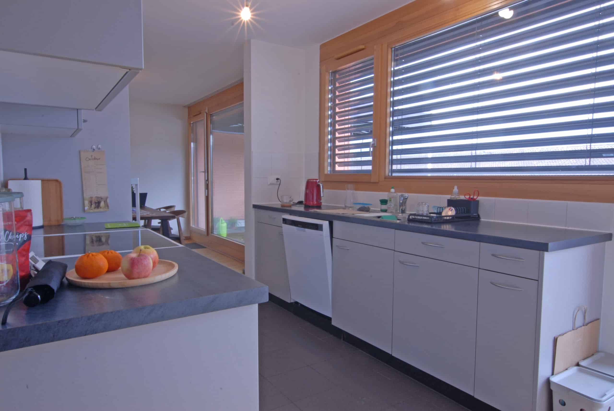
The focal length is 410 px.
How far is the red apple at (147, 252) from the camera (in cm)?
112.1
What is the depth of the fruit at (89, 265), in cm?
103.5
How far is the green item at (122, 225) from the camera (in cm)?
220.3
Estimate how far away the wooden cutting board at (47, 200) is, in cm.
212.2
